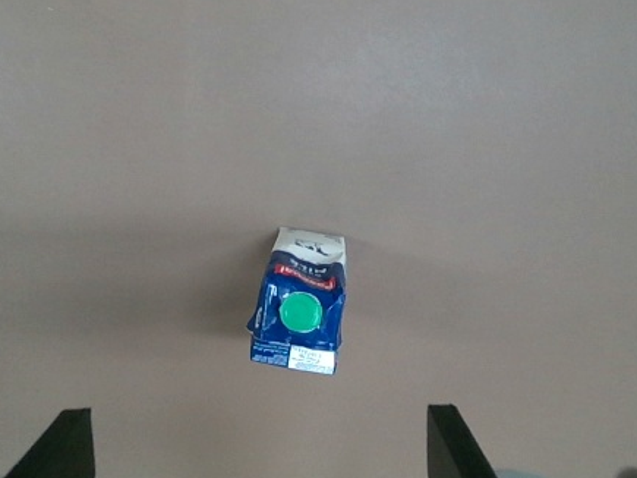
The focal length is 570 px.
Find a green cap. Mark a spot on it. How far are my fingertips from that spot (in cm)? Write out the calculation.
Where the fingertips would meet: pixel (260, 415), depth ≈ 16.4 cm
Green cap: pixel (302, 313), depth ≈ 45.5 cm
Forward = object depth - fingertip depth = 45.5 - 16.4 = 29.1 cm
Right of the fingertips ≈ 1.4 cm
Down from the fingertips ≈ 2.4 cm
Straight-line distance = sqrt(forward^2 + right^2 + down^2) = sqrt(29.1^2 + 1.4^2 + 2.4^2) = 29.2 cm
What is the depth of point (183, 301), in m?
0.671
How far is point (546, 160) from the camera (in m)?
0.641
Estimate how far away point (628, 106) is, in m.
0.631
